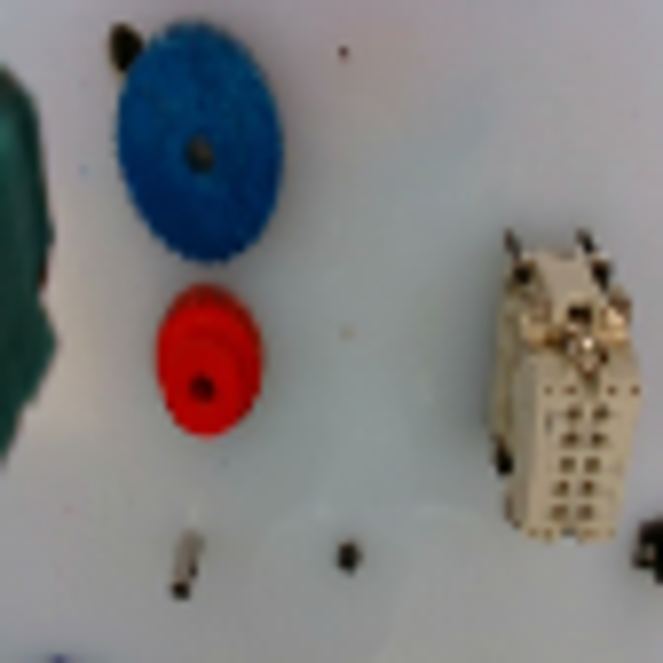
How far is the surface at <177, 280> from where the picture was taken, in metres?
around 0.283m

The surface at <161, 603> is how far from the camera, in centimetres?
around 34.4cm

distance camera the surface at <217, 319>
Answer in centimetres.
around 26.9cm

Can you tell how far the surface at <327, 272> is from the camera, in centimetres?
around 27.7cm

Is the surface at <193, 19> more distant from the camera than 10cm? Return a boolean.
true

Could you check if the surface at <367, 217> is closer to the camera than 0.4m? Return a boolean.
true

